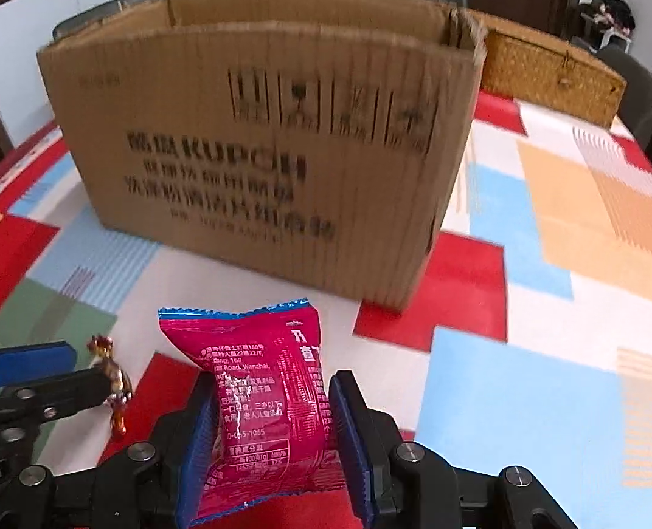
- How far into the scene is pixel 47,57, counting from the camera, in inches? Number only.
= 5.6
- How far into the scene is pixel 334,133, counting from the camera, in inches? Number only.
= 5.6
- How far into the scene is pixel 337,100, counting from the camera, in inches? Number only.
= 5.1
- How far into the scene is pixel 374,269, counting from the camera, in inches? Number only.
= 7.7
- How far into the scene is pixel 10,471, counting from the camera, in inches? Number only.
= 2.7
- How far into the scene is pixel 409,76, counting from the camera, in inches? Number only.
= 4.5
